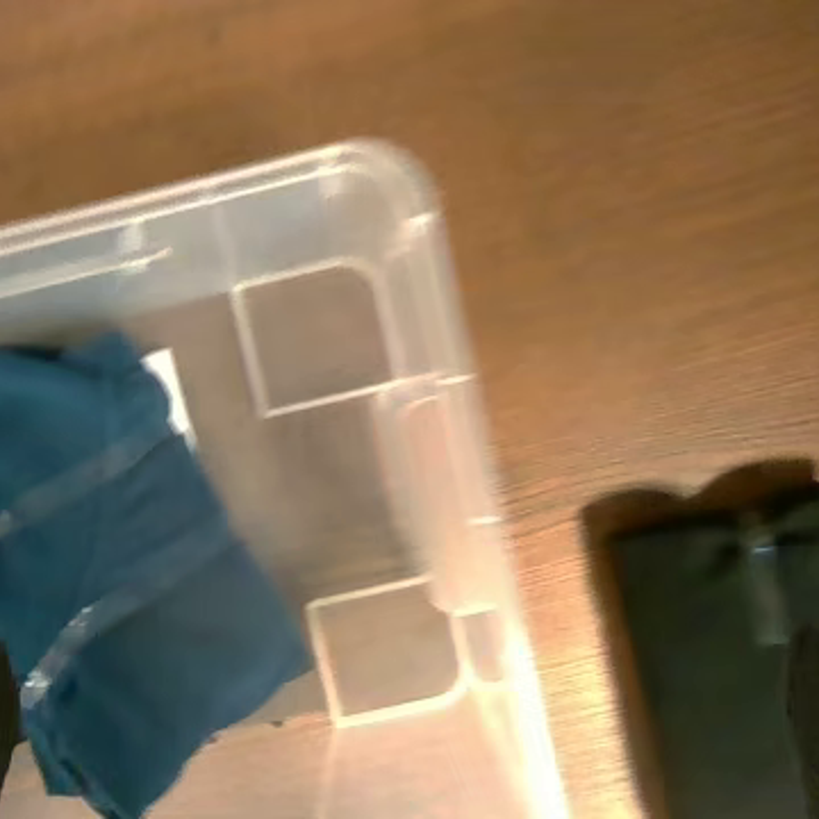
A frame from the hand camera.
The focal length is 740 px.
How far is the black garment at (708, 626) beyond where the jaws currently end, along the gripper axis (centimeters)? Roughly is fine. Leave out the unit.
23
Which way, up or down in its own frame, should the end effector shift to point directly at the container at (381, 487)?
down
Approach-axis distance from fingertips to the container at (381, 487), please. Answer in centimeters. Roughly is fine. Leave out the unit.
27
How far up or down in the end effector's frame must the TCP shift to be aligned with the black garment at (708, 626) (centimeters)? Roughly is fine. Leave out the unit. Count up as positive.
-19
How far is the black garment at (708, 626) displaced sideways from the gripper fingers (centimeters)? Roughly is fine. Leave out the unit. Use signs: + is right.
+18
